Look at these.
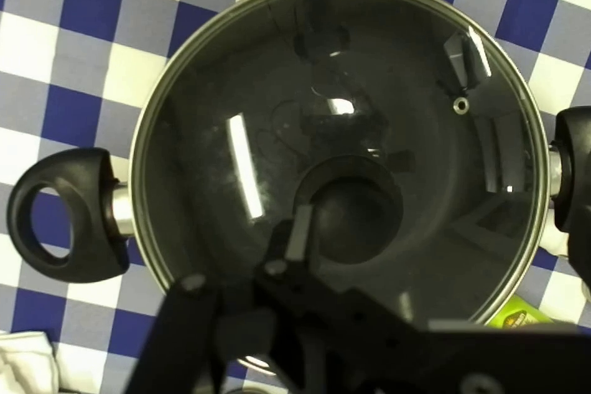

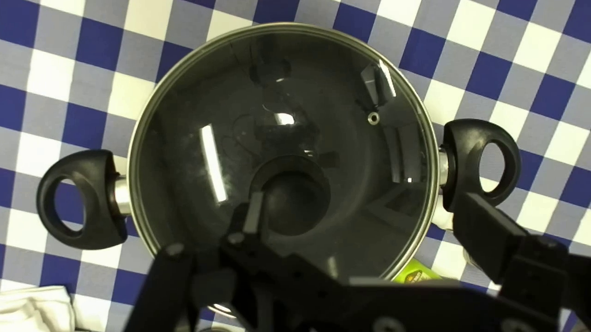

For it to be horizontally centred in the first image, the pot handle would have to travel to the right.
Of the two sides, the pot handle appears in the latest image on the left.
